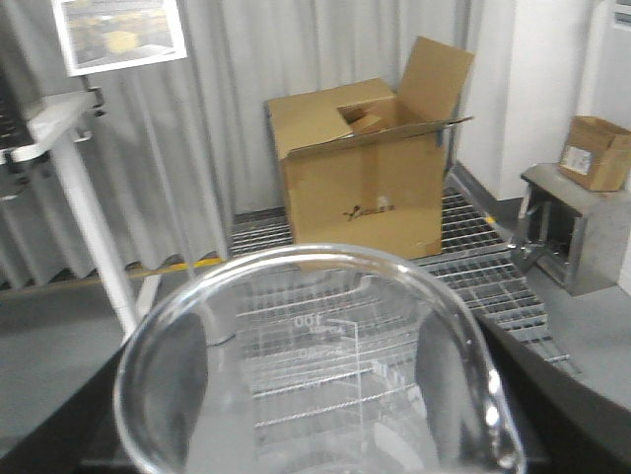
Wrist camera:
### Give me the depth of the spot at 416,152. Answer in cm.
Looks like 149.0 cm.

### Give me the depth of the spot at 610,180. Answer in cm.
Looks like 162.6 cm.

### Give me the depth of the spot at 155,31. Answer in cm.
Looks like 130.3 cm.

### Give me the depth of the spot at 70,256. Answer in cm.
Looks like 210.9 cm.

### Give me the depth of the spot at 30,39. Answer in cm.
Looks like 163.3 cm.

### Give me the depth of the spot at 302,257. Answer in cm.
Looks like 11.7 cm.

